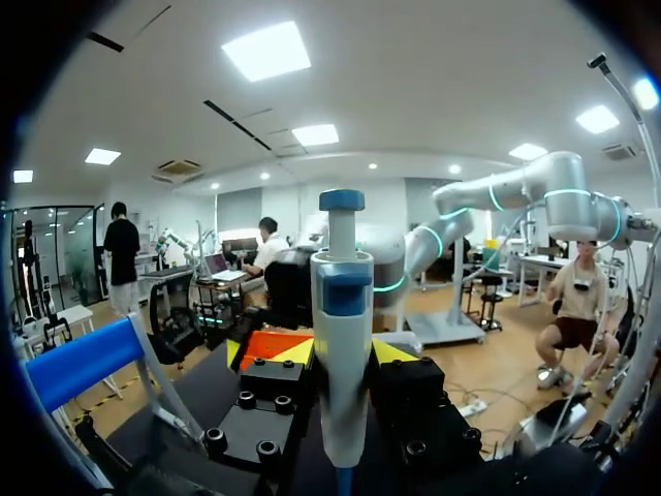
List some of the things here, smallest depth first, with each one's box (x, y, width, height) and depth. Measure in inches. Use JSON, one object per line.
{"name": "black office chair", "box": [148, 274, 56, 92], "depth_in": 41.8}
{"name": "laptop", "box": [204, 253, 41, 29], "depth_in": 84.4}
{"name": "computer monitor", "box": [204, 253, 24, 22], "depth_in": 84.4}
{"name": "black stool", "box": [479, 276, 24, 55], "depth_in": 87.0}
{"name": "computer monitor", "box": [227, 238, 31, 14], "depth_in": 213.1}

